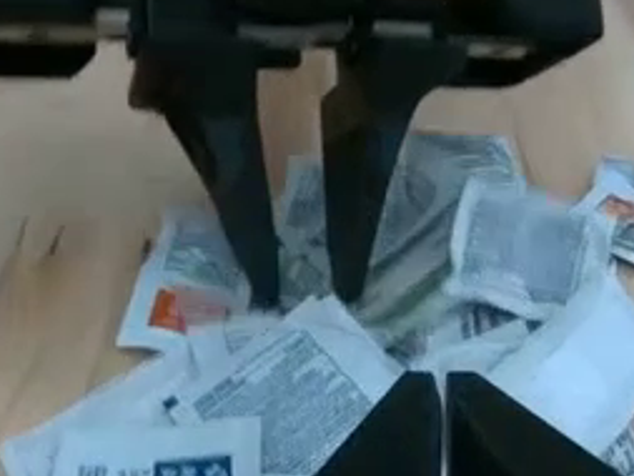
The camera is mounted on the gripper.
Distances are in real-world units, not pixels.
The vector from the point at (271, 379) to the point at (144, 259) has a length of 6.6 cm.
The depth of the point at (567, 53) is 24.4 cm.
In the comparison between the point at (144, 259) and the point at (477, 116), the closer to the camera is the point at (144, 259).
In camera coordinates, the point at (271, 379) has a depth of 20.9 cm.
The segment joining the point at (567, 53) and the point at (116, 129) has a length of 15.8 cm.
